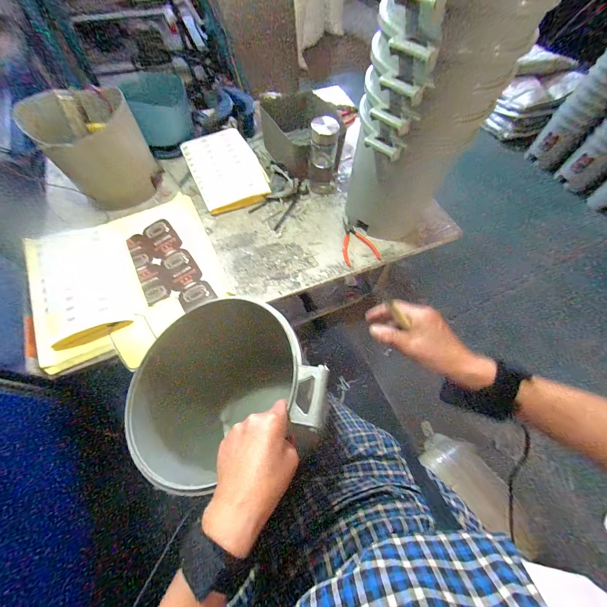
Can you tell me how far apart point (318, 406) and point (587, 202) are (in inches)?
100.85

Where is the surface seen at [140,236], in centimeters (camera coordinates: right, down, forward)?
(-41.5, -17.2, 69.0)

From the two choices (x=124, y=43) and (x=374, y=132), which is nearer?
(x=374, y=132)

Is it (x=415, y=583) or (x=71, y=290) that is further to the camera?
(x=71, y=290)

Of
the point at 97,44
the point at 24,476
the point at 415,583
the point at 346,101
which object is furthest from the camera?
the point at 97,44

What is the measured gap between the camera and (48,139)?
654 millimetres

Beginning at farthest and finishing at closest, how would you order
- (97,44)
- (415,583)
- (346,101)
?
(97,44) → (346,101) → (415,583)

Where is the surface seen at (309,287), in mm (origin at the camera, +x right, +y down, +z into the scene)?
(15, -39, 664)

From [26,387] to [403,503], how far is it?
0.649 metres

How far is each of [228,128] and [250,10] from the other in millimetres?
1178

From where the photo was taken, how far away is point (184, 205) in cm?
72.9

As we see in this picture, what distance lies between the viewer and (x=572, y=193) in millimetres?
1884

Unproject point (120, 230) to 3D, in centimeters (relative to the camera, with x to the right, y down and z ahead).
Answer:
(-46.5, -18.6, 68.8)

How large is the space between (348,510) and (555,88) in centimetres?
274.5

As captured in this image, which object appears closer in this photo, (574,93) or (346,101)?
(346,101)

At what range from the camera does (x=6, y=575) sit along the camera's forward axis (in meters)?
0.354

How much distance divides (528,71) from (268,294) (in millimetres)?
2476

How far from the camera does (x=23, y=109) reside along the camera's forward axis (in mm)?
629

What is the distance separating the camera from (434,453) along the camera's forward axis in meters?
0.551

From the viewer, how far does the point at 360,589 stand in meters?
0.193

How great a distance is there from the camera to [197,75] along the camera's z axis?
1791mm

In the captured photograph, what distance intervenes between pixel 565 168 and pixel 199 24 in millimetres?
2480

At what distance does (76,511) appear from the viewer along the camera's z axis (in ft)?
1.527
